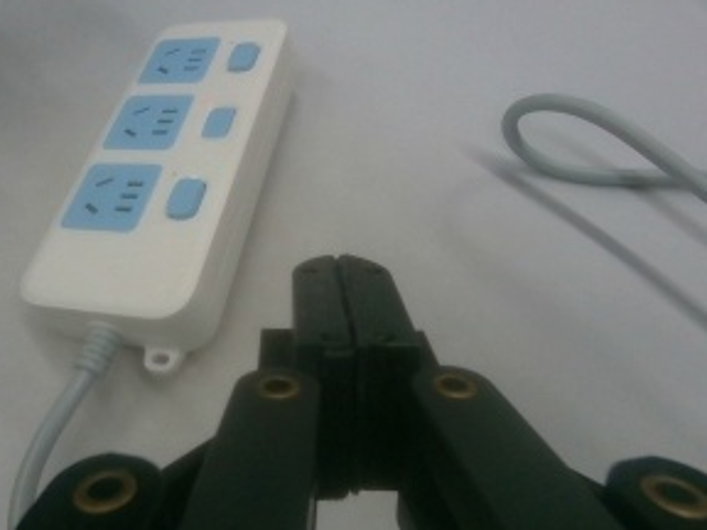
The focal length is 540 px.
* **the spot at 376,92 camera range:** 28.7 cm
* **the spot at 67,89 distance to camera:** 27.1 cm
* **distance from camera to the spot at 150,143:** 21.4 cm
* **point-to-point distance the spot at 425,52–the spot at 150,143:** 16.9 cm
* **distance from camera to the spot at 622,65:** 31.1 cm
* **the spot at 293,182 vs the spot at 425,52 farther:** The spot at 425,52
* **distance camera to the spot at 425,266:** 23.3 cm
